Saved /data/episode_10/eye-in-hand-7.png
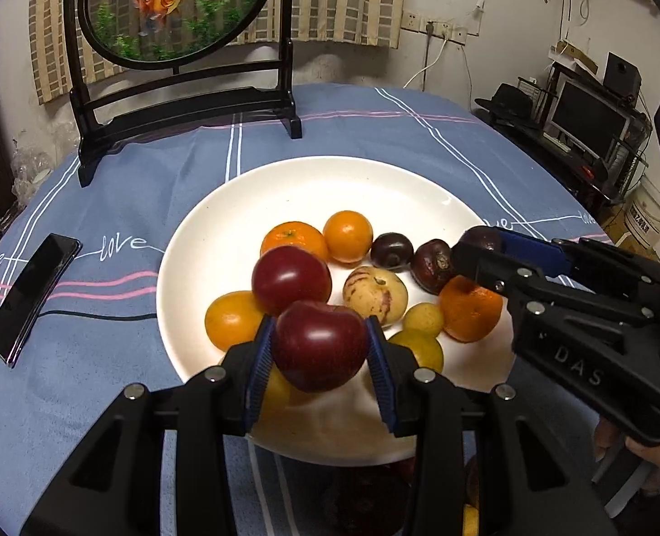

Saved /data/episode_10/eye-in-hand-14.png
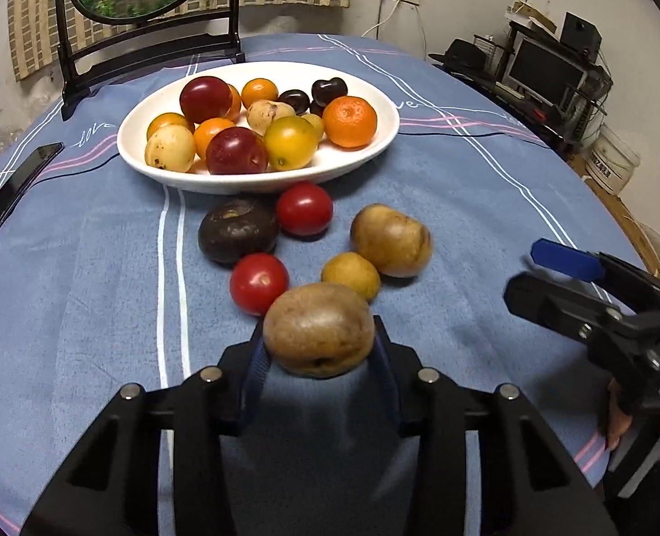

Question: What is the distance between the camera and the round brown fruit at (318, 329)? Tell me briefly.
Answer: Somewhere near 3.5 inches.

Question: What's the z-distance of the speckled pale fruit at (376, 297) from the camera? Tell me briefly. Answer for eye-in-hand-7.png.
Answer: Estimated at 6.2 inches.

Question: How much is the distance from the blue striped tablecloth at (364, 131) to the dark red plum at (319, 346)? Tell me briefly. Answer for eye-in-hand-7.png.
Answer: Straight line: 14.5 inches.

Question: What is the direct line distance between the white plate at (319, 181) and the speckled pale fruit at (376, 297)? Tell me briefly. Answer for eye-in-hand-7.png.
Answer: Approximately 5.7 inches.

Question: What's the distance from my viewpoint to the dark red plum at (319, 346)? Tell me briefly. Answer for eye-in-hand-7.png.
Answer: Estimated at 3.7 inches.

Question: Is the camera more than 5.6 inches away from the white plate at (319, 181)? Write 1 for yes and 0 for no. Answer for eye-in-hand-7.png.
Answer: 1

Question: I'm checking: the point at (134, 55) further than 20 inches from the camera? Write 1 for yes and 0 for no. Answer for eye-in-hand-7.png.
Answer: 0

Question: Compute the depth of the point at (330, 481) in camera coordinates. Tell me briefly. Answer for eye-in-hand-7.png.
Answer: I'd estimate 4.7 inches.

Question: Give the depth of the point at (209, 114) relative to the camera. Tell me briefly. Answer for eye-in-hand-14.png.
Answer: I'd say 6.7 inches.

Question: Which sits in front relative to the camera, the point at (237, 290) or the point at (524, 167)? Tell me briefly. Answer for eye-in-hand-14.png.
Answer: the point at (237, 290)

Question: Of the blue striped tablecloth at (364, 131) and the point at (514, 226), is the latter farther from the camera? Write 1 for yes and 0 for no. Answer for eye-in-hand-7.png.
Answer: 0

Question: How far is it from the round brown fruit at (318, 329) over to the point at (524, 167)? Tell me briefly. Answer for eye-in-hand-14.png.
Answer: 12.6 inches

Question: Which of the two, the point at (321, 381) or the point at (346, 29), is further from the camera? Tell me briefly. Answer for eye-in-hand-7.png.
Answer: The point at (346, 29) is further away.

